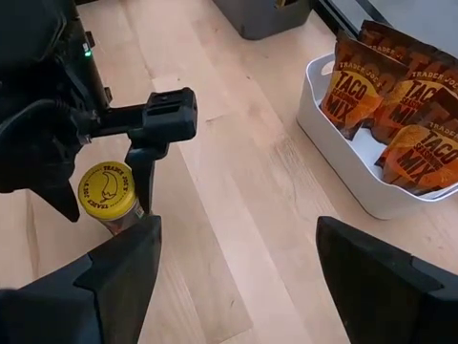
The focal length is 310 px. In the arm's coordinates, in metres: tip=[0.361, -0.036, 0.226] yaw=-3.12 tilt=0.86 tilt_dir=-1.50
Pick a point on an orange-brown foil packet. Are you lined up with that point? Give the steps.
Orange-brown foil packet: pixel (438, 71)
Where the gripper would land if lowered vertically: (232, 301)
Gap right in the image ≈ 0.211 m
Gap up in the image ≈ 0.200 m
Image right, in the arm's axes = (cos(yaw), sin(yaw)) = (cos(-3.12), sin(-3.12)) = (-1.000, -0.022)
Image up, in the arm's axes = (-sin(yaw), cos(yaw)) = (0.022, -1.000)
Move = gap right × image right + gap up × image up = 0.211 × (-1.000, -0.022) + 0.200 × (0.022, -1.000) = (-0.207, -0.205) m
Goal = tip + move = (0.361, -0.036) + (-0.207, -0.205) = (0.154, -0.241) m
Distance to move = √((-0.207)² + (-0.205)²) = 0.291 m
Lined up (within 0.02 m)? 0.291 ≥ 0.02, so no
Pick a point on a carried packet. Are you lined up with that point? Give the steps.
Carried packet: pixel (367, 73)
Where the gripper would land if lowered vertically: (232, 301)
Gap right in the image ≈ 0.145 m
Gap up in the image ≈ 0.206 m
Image right, in the arm's axes = (cos(yaw), sin(yaw)) = (cos(-3.12), sin(-3.12)) = (-1.000, -0.022)
Image up, in the arm's axes = (-sin(yaw), cos(yaw)) = (0.022, -1.000)
Move = gap right × image right + gap up × image up = 0.145 × (-1.000, -0.022) + 0.206 × (0.022, -1.000) = (-0.140, -0.209) m
Goal = tip + move = (0.361, -0.036) + (-0.140, -0.209) = (0.221, -0.245) m
Distance to move = √((-0.140)² + (-0.209)²) = 0.252 m
Lined up (within 0.02 m)? 0.252 ≥ 0.02, so no
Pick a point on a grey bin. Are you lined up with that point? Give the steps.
Grey bin: pixel (260, 19)
Where the gripper would land if lowered vertically: (232, 301)
Gap right in the image ≈ 0.053 m
Gap up in the image ≈ 0.379 m
Image right, in the arm's axes = (cos(yaw), sin(yaw)) = (cos(-3.12), sin(-3.12)) = (-1.000, -0.022)
Image up, in the arm's axes = (-sin(yaw), cos(yaw)) = (0.022, -1.000)
Move = gap right × image right + gap up × image up = 0.053 × (-1.000, -0.022) + 0.379 × (0.022, -1.000) = (-0.045, -0.380) m
Goal = tip + move = (0.361, -0.036) + (-0.045, -0.380) = (0.316, -0.416) m
Distance to move = √((-0.045)² + (-0.380)²) = 0.383 m
Lined up (within 0.02 m)? 0.383 ≥ 0.02, so no
